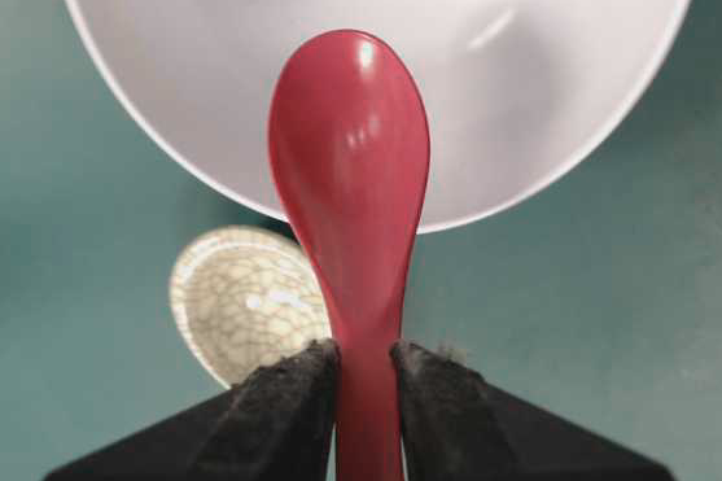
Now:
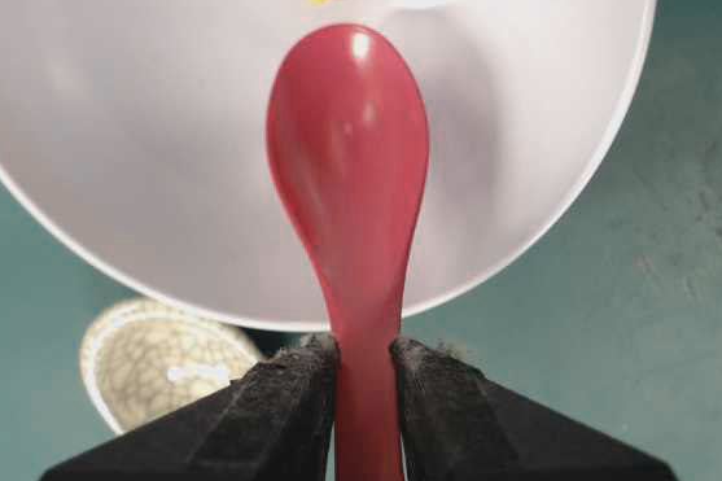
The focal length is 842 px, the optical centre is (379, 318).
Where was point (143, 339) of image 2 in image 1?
[227, 272]
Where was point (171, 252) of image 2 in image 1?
[262, 171]
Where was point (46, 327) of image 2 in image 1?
[136, 266]
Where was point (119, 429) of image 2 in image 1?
[203, 358]
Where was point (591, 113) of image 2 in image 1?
[656, 29]
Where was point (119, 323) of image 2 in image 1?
[208, 252]
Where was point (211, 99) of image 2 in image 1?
[300, 36]
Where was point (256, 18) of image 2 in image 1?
out of view
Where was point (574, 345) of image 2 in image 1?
[636, 286]
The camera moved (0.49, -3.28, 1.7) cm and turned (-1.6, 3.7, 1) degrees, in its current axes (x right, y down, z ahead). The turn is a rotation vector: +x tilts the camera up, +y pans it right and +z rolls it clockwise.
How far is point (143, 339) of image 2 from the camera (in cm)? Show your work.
Same point in image 1: (227, 272)
Lens distortion: small
Corrected for the turn = (227, 272) rotated by (1.6, -3.7, -1) degrees = (169, 251)
Shift in y = 251 - 339 = -88 px
Pixels from centre = 251 - 318 = -67 px
Depth = (focal length * move down - pixels from centre * move ahead) / shift = (842 * (-3.28) - (-67) * 1.7) / (-88) = (-2761.76 - (-113.9)) / (-88) = -2647.86 / (-88) = 30.1 cm
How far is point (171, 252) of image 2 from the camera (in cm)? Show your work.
Same point in image 1: (262, 171)
Lens distortion: small
Corrected for the turn = (262, 171) rotated by (1.6, -3.7, -1) degrees = (202, 147)
Shift in y = 147 - 252 = -105 px
Pixels from centre = 147 - 318 = -171 px
Depth = (focal length * move down - pixels from centre * move ahead) / shift = (842 * (-3.28) - (-171) * 1.7) / (-105) = (-2761.76 - (-290.7)) / (-105) = -2471.06 / (-105) = 23.5 cm
